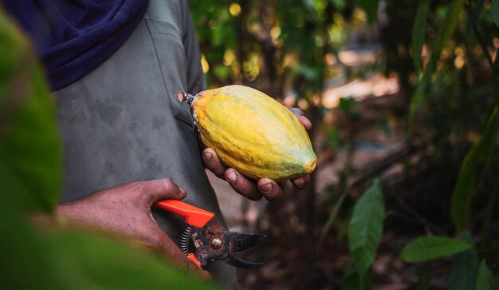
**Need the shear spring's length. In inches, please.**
1.4 in

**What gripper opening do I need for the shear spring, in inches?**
0.5 in

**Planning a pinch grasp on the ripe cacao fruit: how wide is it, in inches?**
3.7 in

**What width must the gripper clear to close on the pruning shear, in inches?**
2.3 in

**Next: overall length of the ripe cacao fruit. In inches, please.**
7.2 in

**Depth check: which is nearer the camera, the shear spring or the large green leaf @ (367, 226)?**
the shear spring

